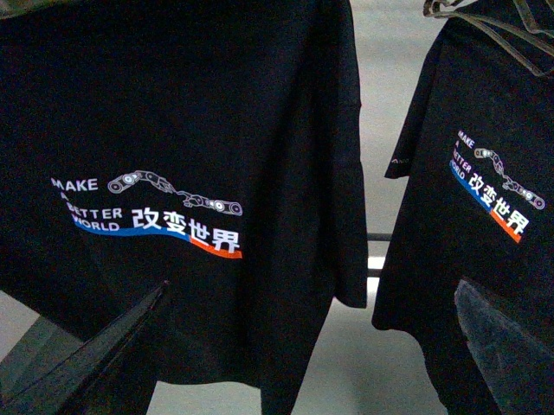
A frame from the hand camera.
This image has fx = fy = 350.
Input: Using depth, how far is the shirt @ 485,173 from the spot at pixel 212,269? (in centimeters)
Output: That's roughly 45.8cm.
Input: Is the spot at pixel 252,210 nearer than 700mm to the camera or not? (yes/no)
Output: yes
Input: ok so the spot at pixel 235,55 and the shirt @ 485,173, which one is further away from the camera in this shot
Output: I think the shirt @ 485,173.
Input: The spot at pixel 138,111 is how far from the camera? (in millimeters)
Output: About 279mm from the camera.
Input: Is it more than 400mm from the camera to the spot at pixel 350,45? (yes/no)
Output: no
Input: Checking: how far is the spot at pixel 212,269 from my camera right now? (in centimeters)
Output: Close to 38.0cm.
